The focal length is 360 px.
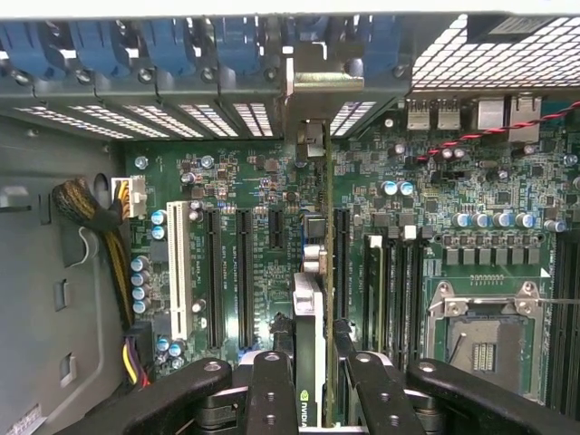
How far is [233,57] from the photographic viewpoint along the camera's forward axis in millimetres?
105

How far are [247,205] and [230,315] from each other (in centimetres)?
7.3

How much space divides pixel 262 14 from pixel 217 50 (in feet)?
0.145

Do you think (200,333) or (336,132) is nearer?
(336,132)

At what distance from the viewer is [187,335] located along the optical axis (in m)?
0.220

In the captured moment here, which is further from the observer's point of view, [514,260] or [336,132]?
[514,260]

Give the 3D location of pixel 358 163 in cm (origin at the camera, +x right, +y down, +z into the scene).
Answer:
(4.3, -3.7, 22.4)

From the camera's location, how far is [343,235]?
0.222m

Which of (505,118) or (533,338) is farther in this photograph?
(533,338)

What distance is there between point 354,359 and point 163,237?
157 mm

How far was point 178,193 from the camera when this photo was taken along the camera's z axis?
22.5 cm

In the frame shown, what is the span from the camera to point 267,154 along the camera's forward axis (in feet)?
0.733

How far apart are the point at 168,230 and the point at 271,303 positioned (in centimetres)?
7.9

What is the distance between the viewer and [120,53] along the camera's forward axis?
0.348 feet

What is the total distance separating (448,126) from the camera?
20.5cm

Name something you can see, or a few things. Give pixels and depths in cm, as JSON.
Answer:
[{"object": "green motherboard", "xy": [507, 194], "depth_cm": 22.4}]

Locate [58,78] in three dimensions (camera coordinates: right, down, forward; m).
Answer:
(-0.074, -0.046, 0.112)

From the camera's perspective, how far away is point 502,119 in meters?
0.194
